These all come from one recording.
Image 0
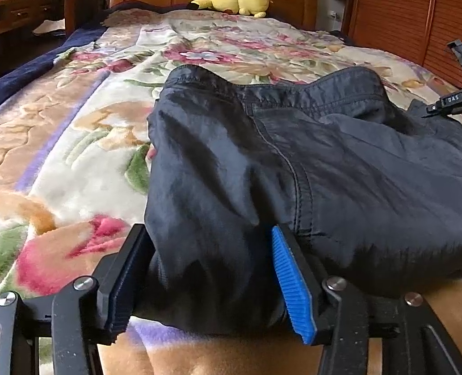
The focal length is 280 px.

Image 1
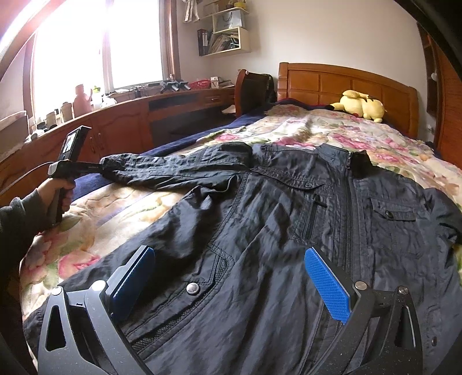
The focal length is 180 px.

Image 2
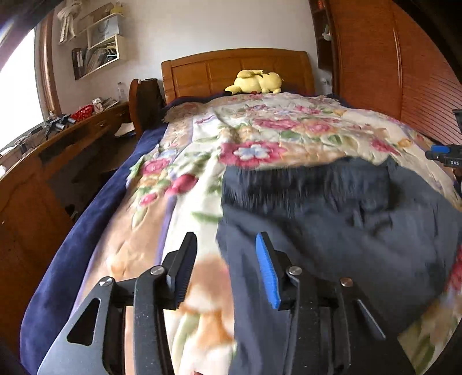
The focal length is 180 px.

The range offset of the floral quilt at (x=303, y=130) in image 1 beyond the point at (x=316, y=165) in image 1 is 41.1cm.
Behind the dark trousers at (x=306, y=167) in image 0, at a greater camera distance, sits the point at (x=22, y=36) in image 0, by 85.3cm.
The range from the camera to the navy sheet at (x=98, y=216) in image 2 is 32.6cm.
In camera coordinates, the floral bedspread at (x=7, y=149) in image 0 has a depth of 23.7cm.
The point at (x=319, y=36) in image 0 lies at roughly 131.0cm from the camera.
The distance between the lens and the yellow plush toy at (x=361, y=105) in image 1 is 96.2cm.
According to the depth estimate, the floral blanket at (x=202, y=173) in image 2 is 43.9cm from the camera.
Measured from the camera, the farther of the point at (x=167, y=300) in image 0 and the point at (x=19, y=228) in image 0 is the point at (x=19, y=228) in image 0.
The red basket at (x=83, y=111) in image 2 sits 94.7cm from the camera.
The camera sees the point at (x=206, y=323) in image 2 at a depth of 16.6cm.
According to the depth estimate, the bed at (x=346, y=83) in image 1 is 112.2cm from the camera.
